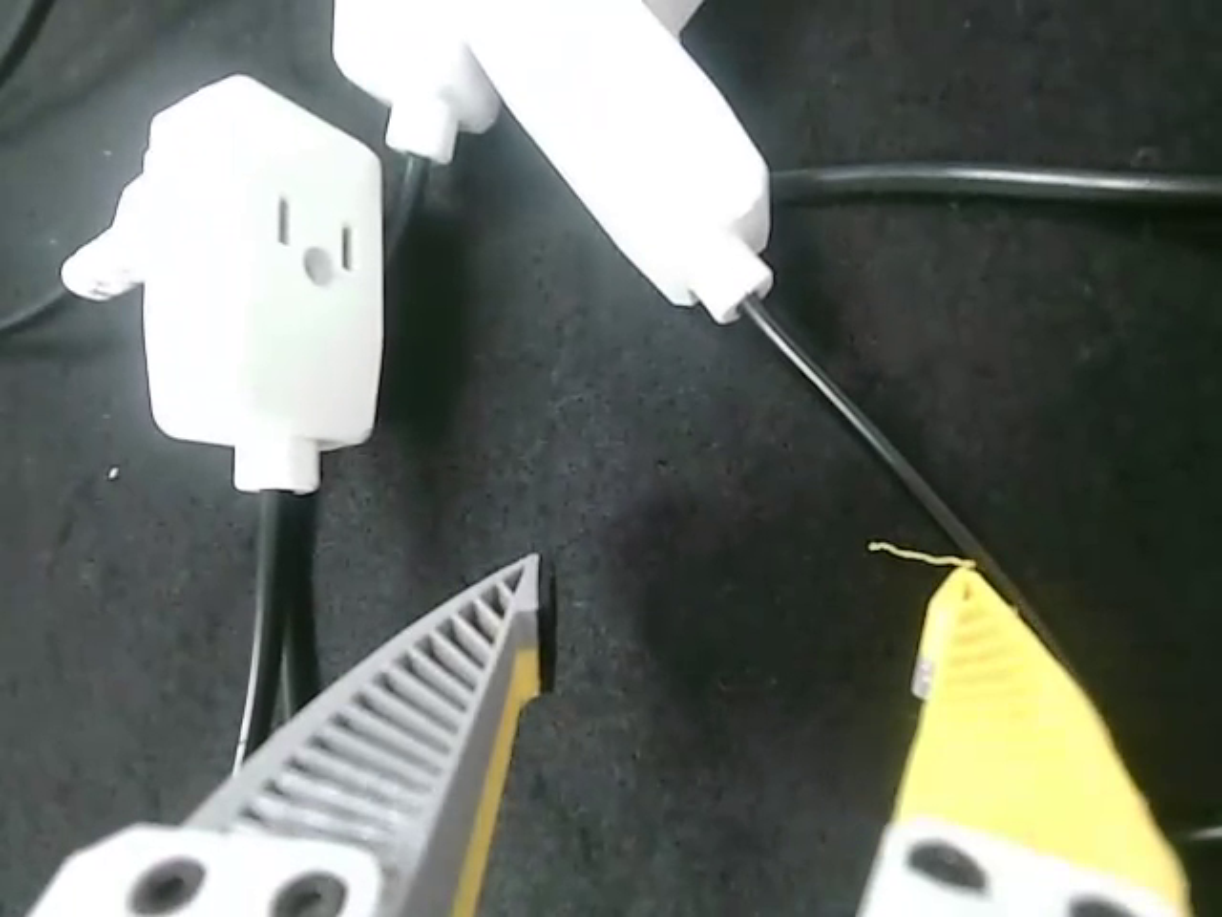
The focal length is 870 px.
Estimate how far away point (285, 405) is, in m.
0.121
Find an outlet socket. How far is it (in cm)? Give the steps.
Position in the image: (270, 268)
Edge pixels: (165, 432), (349, 135)
Apparent size = √((349 − 165)² + (432 − 135)²) = 349 px
Physical size ≈ 5.2 cm
Depth = focal length × physical size / apparent size = 870 × 5.2 / 349 = 13.0 cm
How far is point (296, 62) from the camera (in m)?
0.161
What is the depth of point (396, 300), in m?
0.151
